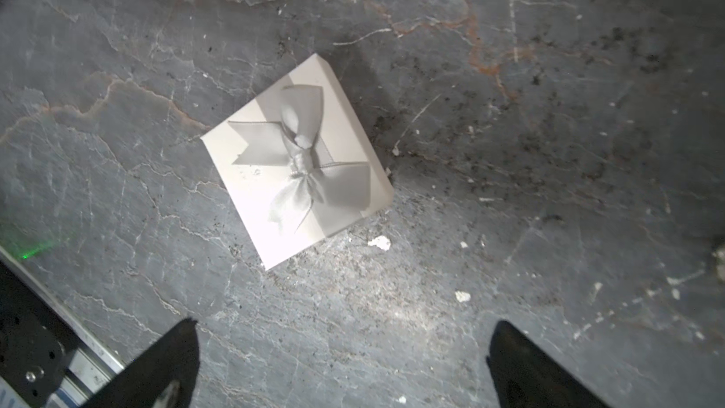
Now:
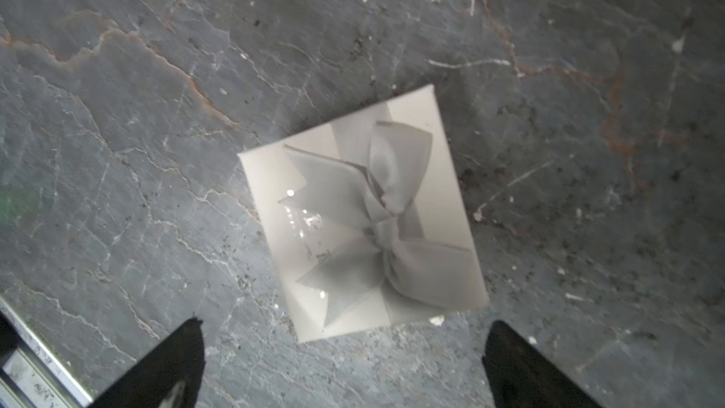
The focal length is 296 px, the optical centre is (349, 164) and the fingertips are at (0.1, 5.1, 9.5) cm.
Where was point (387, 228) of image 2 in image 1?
[302, 159]
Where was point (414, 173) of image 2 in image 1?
[313, 117]
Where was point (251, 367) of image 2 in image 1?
[252, 322]
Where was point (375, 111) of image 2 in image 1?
[282, 82]
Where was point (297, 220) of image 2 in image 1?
[247, 175]
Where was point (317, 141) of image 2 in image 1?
[248, 113]
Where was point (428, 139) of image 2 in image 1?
[319, 90]
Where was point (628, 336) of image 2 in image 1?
[539, 221]
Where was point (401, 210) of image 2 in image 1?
[310, 145]
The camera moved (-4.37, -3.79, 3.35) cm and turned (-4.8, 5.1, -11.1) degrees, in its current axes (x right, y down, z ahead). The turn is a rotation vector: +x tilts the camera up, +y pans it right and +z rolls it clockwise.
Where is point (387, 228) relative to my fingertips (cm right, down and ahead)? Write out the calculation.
In image 1: (302, 159)
Lens distortion: small
Corrected for the turn = (302, 159) rotated by (4.8, -5.1, 11.1) degrees = (279, 122)
Shift in x = 279 − 387 = -108 px
Pixels from centre = 279 − 349 = -70 px
Depth = (focal length × move right − pixels from centre × move ahead) ÷ shift = (296 × (-4.37) − (-70) × 3.35) ÷ (-108) = (-1293.52 − (-234.5)) ÷ (-108) = -1059.02 ÷ (-108) = 9.8 cm
Right of the camera = (x − centre x) × depth ÷ focal length = (387 − 349) × 9.8 ÷ 296 = 1.3 cm
Down from the camera = (y − centre y) × depth ÷ focal length = (228 − 164) × 9.8 ÷ 296 = 2.1 cm
Offset = (right, down, depth) − fingertips = (1.3, 2.1, 9.8) − (0.1, 5.1, 9.5) = (1.2, -3.0, 0.3) cm
Between the fingers? no
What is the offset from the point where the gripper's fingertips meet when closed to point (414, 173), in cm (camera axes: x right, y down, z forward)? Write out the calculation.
In image 1: (313, 117)
Lens distortion: small
Corrected for the turn = (313, 117) rotated by (4.8, -5.1, 11.1) degrees = (298, 82)
Shift in x = 298 − 414 = -116 px
Pixels from centre = 298 − 349 = -51 px
Depth = (focal length × move right − pixels from centre × move ahead) ÷ shift = (296 × (-4.37) − (-51) × 3.35) ÷ (-116) = (-1293.52 − (-170.85)) ÷ (-116) = -1122.67 ÷ (-116) = 9.7 cm
Right of the camera = (x − centre x) × depth ÷ focal length = (414 − 349) × 9.7 ÷ 296 = 2.1 cm
Down from the camera = (y − centre y) × depth ÷ focal length = (173 − 164) × 9.7 ÷ 296 = 0.3 cm
Offset = (right, down, depth) − fingertips = (2.1, 0.3, 9.7) − (0.1, 5.1, 9.5) = (2.0, -4.8, 0.2) cm
Between the fingers? no
